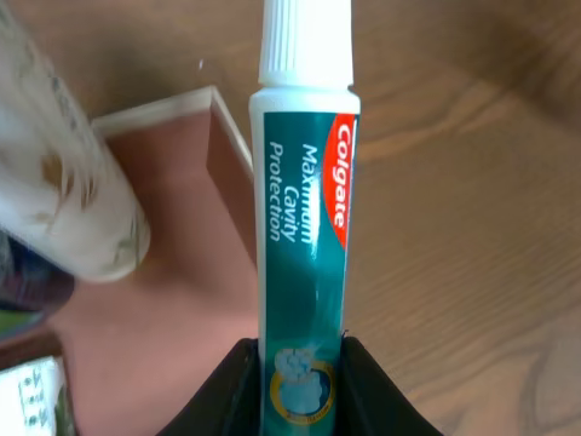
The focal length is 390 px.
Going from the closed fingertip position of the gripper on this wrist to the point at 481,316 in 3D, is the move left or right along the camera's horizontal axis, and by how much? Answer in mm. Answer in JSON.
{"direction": "right", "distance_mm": 140}

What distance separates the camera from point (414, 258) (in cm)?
28.6

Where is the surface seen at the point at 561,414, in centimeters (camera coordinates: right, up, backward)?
(19.3, -14.0, -27.7)

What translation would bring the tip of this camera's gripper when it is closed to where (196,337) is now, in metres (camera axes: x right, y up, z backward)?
(-0.055, -0.037, -0.139)

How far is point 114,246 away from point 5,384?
0.318ft

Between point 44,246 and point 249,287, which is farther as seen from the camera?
point 249,287

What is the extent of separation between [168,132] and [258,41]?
0.504ft

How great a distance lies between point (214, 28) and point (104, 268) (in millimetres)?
214

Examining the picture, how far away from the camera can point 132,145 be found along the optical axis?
192mm

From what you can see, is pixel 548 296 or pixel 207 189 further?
pixel 548 296

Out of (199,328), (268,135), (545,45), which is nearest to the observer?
(268,135)

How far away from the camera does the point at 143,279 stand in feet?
0.777

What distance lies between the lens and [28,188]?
3.09 inches

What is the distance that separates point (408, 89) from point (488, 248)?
14.6 centimetres

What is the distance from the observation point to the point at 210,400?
0.215 ft

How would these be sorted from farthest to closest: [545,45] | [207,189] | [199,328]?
[545,45], [207,189], [199,328]

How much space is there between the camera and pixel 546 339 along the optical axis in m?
0.292

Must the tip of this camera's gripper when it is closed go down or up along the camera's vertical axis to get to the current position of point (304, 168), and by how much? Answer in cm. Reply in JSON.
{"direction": "up", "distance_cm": 4.2}

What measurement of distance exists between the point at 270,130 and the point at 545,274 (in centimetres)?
32.5

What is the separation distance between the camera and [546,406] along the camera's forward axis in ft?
0.908

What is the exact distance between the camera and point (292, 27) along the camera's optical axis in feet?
0.206

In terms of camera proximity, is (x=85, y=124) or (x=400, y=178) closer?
(x=85, y=124)

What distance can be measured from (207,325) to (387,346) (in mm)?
120

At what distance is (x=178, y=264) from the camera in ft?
0.800

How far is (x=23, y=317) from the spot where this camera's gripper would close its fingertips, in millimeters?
157

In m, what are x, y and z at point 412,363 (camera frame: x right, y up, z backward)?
(0.081, -0.098, -0.263)

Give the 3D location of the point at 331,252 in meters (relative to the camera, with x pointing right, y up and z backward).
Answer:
(0.007, -0.006, -0.069)
